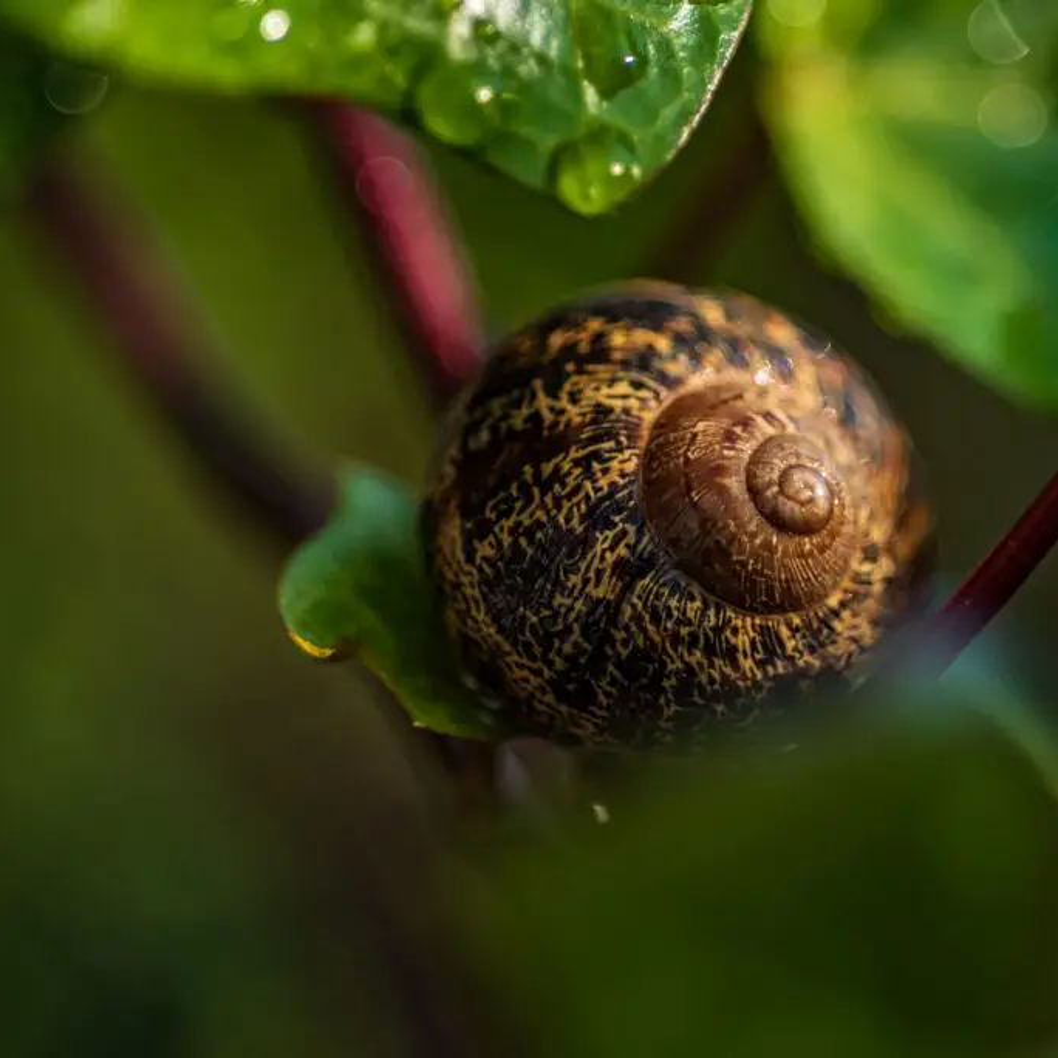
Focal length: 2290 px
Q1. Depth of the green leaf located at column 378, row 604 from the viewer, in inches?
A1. 5.1 in.

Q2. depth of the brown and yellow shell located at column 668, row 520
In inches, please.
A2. 4.9 in.

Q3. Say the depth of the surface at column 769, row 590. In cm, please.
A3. 12.5 cm.

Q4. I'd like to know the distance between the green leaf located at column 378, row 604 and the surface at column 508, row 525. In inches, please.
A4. 0.4 in.

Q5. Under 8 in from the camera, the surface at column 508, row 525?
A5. Yes.

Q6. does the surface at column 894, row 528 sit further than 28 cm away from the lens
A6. No.

